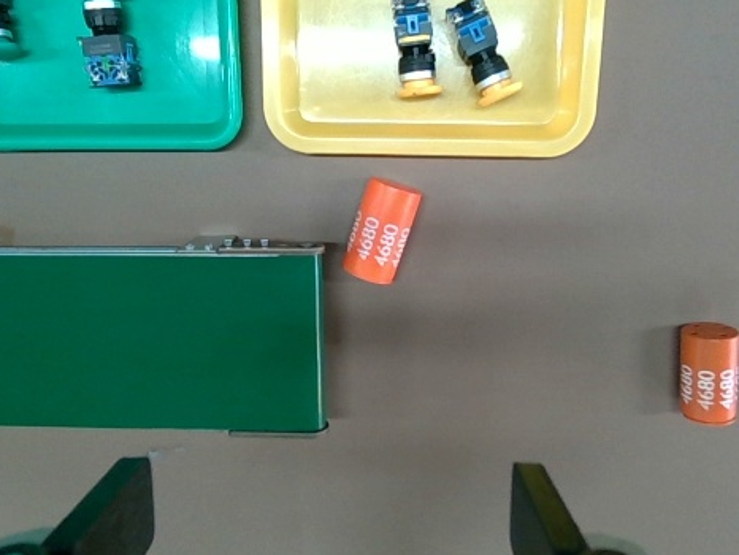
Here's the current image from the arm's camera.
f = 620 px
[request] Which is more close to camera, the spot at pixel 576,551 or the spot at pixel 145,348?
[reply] That would be the spot at pixel 576,551.
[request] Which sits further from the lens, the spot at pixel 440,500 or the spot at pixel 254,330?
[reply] I'd go with the spot at pixel 440,500.
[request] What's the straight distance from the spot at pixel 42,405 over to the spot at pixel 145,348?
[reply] Approximately 4.1 inches.
